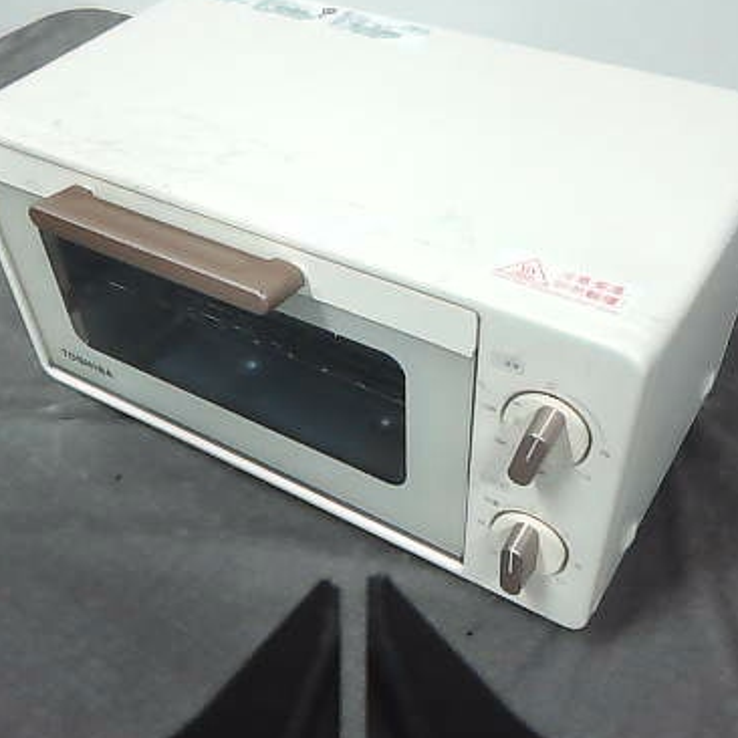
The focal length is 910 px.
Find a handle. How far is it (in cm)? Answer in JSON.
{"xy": [255, 283], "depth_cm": 37.5}
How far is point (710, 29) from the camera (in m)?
0.701
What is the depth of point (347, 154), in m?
0.420
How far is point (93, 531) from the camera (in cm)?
52.4
